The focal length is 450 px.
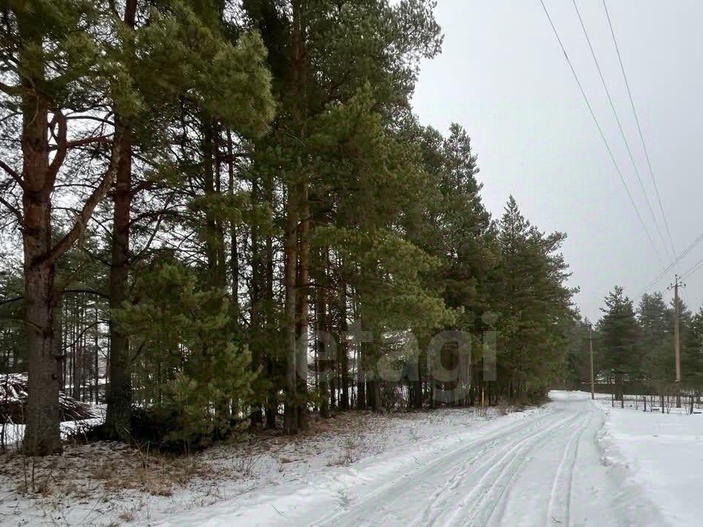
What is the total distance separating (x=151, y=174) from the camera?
8.76 meters

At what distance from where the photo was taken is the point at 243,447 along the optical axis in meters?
10.5

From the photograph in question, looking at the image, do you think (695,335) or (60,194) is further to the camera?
(695,335)

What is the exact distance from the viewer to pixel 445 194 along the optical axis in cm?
2170

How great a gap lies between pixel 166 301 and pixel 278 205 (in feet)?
12.6

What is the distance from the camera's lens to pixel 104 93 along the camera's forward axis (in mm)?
6436

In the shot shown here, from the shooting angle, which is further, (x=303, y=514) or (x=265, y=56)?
(x=265, y=56)

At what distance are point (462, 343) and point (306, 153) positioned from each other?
16023 mm

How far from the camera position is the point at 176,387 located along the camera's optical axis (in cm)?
776

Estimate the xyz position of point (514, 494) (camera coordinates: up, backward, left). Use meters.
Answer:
(-3.10, -5.84, -2.19)

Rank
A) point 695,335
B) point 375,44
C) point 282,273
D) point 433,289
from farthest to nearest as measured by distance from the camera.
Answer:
point 695,335 → point 433,289 → point 282,273 → point 375,44

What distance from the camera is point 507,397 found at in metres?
33.8

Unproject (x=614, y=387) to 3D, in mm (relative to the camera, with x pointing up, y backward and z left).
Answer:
(-16498, -56716, -35102)

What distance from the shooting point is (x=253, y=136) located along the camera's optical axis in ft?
30.1

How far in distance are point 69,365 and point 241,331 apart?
32754 mm

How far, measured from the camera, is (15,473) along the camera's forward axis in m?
7.08

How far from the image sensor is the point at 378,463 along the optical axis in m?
8.05

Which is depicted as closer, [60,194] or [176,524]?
[176,524]

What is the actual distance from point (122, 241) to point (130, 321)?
125 inches

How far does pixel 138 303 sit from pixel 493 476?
6.66 metres

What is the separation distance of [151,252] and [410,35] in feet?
27.1

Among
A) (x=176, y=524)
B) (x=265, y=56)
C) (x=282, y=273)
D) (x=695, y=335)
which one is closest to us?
(x=176, y=524)

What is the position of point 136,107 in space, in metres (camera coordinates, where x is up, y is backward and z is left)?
(2.06, -6.29, 2.82)
